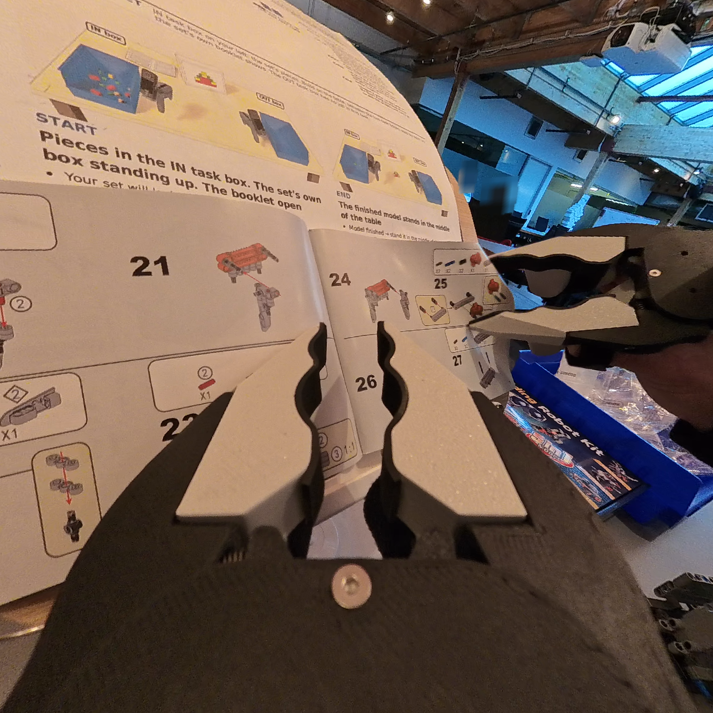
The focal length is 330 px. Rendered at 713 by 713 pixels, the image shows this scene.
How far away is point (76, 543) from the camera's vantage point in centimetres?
9.2

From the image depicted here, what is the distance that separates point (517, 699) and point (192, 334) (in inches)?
4.66

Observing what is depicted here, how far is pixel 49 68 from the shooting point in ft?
0.386

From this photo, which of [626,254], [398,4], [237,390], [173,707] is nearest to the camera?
[173,707]

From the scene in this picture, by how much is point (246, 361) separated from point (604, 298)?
0.235m

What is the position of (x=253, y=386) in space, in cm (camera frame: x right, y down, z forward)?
(-3.1, 0.9, 9.6)

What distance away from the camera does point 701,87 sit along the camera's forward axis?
4.661m

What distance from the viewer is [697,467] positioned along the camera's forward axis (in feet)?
1.563

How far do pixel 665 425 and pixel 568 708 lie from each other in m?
0.639

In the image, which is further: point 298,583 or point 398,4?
point 398,4

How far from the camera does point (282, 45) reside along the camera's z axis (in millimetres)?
217

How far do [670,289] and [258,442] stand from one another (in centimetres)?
26.3

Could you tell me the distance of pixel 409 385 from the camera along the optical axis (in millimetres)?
96

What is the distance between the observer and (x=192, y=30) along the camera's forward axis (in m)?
0.165

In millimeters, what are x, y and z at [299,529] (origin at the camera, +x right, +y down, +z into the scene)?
(-22, 67, 124)

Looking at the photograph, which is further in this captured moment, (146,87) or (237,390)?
(146,87)

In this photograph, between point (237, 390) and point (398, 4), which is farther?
point (398, 4)

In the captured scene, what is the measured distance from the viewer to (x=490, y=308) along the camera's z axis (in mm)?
276

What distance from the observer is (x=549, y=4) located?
155.57 inches

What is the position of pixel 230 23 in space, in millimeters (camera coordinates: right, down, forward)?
(-73, -192, 190)

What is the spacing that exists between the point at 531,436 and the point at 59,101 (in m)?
0.507

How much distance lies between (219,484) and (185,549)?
0.52 inches

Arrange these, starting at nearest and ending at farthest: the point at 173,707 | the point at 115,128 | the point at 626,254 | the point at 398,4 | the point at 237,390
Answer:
1. the point at 173,707
2. the point at 237,390
3. the point at 115,128
4. the point at 626,254
5. the point at 398,4
